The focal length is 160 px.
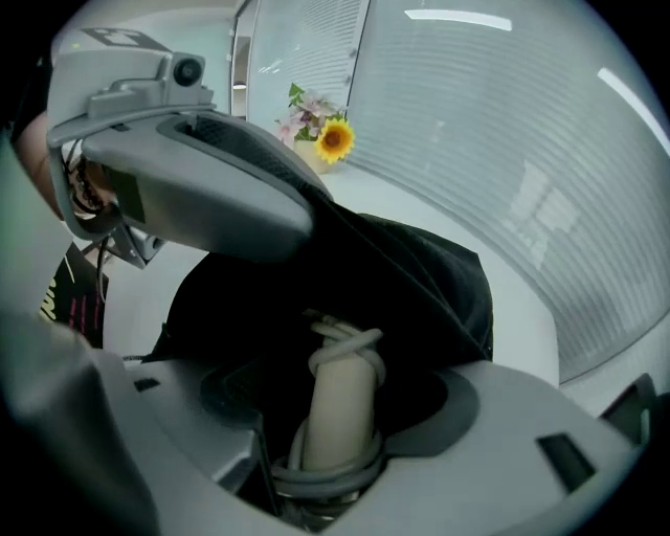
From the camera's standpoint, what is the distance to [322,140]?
270 millimetres

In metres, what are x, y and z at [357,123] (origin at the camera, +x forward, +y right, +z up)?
(0.401, 0.065, 0.439)

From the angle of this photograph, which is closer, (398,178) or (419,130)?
(419,130)

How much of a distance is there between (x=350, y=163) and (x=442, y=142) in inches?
11.76

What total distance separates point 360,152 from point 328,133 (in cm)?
22.8

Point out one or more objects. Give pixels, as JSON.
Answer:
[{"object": "dark bag", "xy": [419, 263]}]

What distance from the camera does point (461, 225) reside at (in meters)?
0.319

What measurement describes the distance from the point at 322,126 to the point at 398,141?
0.717 ft

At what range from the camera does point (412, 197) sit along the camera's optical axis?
37.1 cm

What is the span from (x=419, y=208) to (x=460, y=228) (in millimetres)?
108

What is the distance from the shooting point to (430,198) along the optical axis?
0.369 meters

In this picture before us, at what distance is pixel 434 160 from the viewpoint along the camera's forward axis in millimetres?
315

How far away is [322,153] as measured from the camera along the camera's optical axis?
0.932 ft

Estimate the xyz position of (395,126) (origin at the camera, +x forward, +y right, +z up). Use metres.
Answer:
(0.336, 0.159, 0.370)

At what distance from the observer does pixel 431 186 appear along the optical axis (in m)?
0.354

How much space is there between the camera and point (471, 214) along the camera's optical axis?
0.304m

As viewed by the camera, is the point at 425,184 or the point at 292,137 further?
the point at 425,184

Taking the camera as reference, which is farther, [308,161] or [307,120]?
[308,161]
